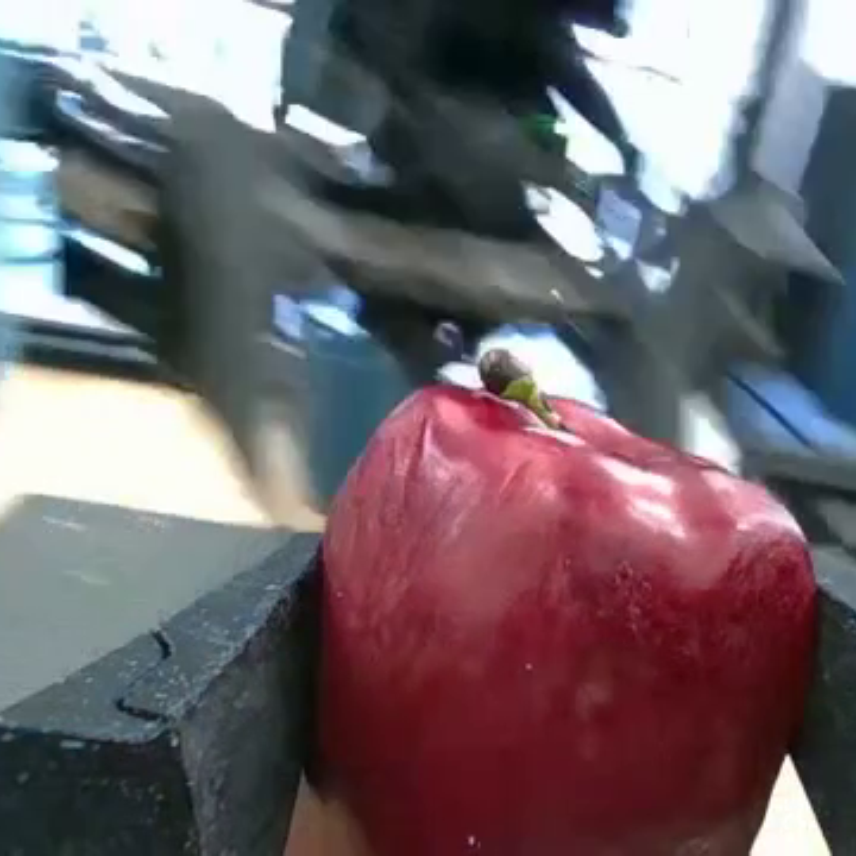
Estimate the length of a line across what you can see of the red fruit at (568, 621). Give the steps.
Physical size ≈ 5.4 cm
Edge pixels: (324, 621), (814, 621)
Size in the image = 814 - 324 = 490 px
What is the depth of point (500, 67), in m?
0.188
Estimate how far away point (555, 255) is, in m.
0.192
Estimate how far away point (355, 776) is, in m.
0.084
